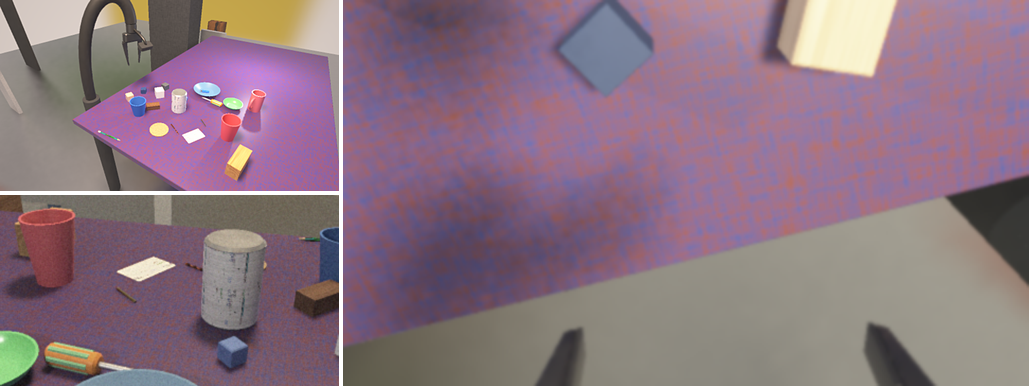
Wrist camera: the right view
The end effector points straight at the cube at (608,46) after shifting 3.8 centimeters left and 2.6 centimeters up.
In the left-right direction, the block at (835,22) is displaced from the claw by 5.7 centimeters right.
Along the tool axis, the block at (835,22) sits beyond the tool tip by 15.3 centimeters.
In the pointing direction, the distance still to close between the jaws and the cube at (608,46) is 15.6 centimeters.
In my own camera frame, to point at the block at (835,22) I have to go up.
